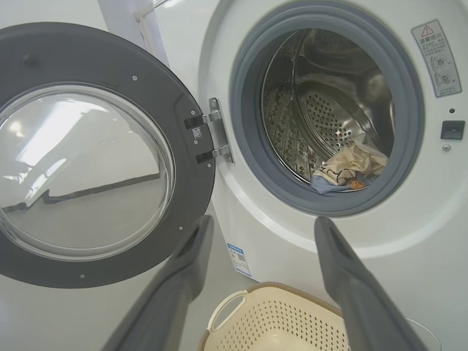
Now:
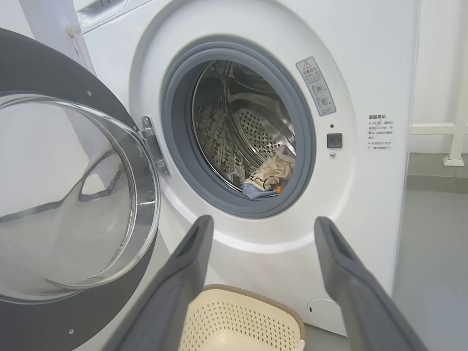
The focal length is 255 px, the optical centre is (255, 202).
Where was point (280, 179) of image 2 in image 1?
[357, 173]
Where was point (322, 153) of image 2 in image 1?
[431, 145]
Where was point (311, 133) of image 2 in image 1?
[419, 119]
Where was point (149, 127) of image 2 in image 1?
[216, 109]
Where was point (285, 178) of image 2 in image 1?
[363, 172]
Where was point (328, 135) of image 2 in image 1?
[445, 123]
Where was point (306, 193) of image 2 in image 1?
[400, 192]
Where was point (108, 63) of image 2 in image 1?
[178, 39]
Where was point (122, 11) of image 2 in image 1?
out of view
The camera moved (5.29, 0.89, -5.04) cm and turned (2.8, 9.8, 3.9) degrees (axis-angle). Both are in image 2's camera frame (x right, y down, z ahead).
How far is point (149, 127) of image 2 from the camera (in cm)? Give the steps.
In image 1: (216, 109)
Lens distortion: small
Without the rotation = (216, 109) rotated by (-2.8, -9.8, -3.9) degrees = (165, 124)
Shift in x = 165 - 149 = 16 px
Pixels from centre = 165 - 255 = -90 px
Depth = (focal length · move right - pixels from centre · move ahead) / shift = (255 · 5.29 - (-90) · (-5.04)) / 16 = (1348.95 - 453.6) / 16 = 895.35 / 16 = 56.0 cm
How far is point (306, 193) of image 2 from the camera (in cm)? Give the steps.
In image 1: (400, 192)
Lens distortion: small
Without the rotation = (400, 192) rotated by (-2.8, -9.8, -3.9) degrees = (346, 197)
Shift in x = 346 - 306 = 40 px
Pixels from centre = 346 - 255 = 91 px
Depth = (focal length · move right - pixels from centre · move ahead) / shift = (255 · 5.29 - 91 · (-5.04)) / 40 = (1348.95 - (-458.64)) / 40 = 1807.59 / 40 = 45.2 cm
